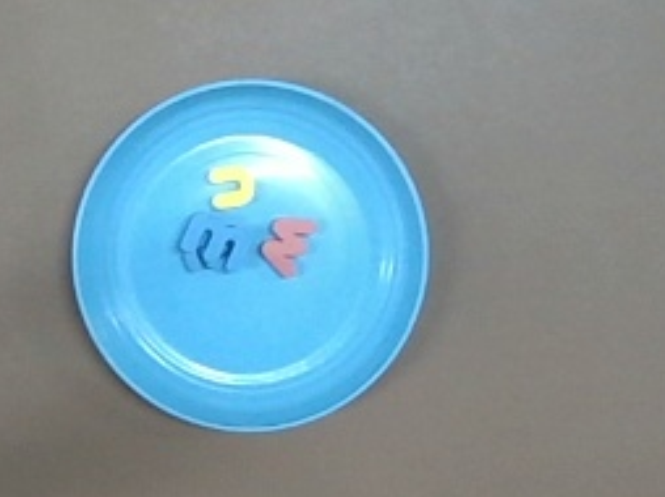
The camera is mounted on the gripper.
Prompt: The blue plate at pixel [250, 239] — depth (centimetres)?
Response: About 58.1 centimetres from the camera.

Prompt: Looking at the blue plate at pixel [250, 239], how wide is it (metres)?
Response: Roughly 0.197 metres.

